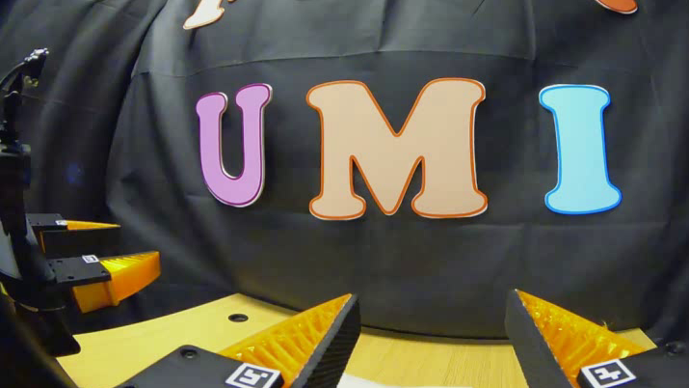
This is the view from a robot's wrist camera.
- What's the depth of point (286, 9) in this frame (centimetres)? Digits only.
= 68.9
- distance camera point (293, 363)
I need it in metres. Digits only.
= 0.093
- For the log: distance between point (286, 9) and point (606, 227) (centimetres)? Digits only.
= 95.1
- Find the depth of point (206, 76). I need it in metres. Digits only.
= 0.783
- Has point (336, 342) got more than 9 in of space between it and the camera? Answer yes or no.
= no
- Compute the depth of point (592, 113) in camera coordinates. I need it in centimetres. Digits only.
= 42.1
